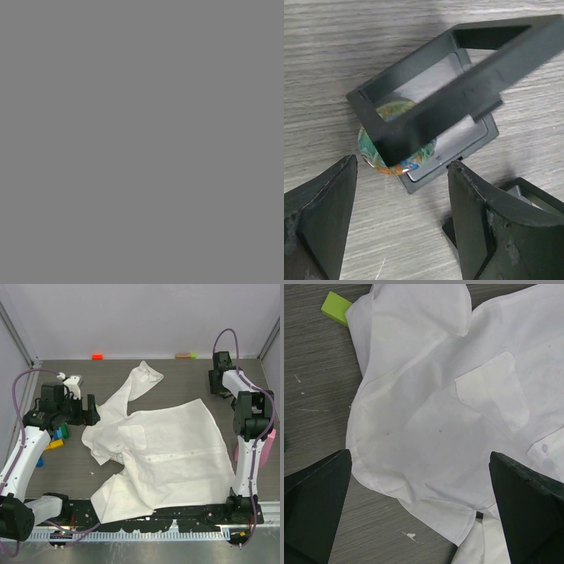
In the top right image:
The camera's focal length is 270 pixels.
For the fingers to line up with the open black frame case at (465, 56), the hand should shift 4 cm right.
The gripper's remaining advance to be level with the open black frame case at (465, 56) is 5 cm.
